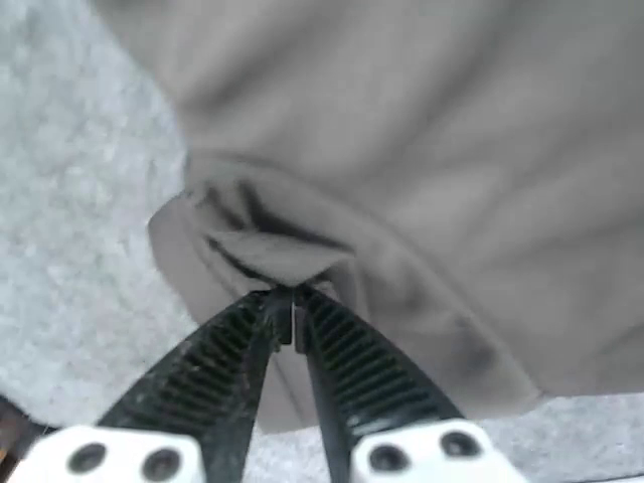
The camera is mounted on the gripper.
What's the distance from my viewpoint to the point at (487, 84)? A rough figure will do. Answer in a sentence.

The z-distance from the camera to the point at (487, 84) is 4 in.

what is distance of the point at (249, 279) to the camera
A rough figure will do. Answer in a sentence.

The z-distance from the camera to the point at (249, 279) is 5 in.

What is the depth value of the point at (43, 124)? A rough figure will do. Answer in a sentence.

The point at (43, 124) appears at a camera distance of 5 in.

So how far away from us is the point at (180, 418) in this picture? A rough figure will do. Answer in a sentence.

As far as I can tell, the point at (180, 418) is 3 in from the camera.

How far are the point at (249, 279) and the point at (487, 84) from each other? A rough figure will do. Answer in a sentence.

The distance of the point at (249, 279) from the point at (487, 84) is about 3 in.

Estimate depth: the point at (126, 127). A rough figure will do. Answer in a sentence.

Looking through the camera, the point at (126, 127) is about 5 in away.

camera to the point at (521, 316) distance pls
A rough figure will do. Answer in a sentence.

The z-distance from the camera to the point at (521, 316) is 5 in.

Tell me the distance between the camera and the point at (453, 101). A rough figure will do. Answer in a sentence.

From the lens, the point at (453, 101) is about 4 in away.

